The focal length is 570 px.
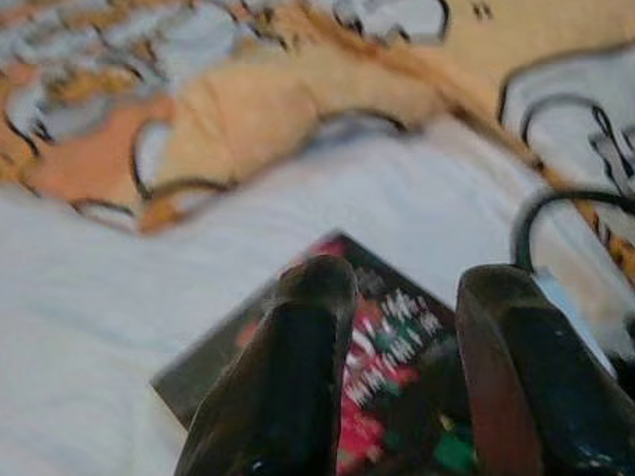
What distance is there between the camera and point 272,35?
21.93 inches

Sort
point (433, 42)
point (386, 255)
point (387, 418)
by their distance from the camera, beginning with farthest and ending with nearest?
point (433, 42), point (386, 255), point (387, 418)

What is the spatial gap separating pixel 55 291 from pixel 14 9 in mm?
696

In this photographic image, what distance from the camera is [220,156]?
17.09 inches

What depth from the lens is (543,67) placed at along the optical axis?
0.415 meters

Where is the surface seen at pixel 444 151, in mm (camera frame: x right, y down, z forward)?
(96, -65, 417)

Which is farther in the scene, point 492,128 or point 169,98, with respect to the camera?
point 169,98

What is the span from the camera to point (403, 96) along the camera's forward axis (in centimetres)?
42.7

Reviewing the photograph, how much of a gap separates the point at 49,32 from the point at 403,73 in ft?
1.858

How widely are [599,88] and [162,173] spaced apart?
34.2 cm

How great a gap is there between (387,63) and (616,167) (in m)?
0.190

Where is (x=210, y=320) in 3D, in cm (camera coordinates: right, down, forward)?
(-6.2, 4.9, 34.4)

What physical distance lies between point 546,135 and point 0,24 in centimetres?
82.1

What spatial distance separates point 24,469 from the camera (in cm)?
29.3

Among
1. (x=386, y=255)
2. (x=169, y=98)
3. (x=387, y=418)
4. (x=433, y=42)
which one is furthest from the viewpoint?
(x=169, y=98)

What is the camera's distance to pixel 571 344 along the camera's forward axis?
2.68 inches

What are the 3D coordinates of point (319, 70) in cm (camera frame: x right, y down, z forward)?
(0.2, -12.8, 43.0)

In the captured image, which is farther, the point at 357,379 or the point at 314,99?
the point at 314,99

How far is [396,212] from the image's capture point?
38.2cm

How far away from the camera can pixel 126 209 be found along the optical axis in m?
0.441

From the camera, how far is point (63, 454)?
0.295 metres

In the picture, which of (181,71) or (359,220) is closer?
(359,220)

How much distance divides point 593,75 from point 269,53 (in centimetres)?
26.8
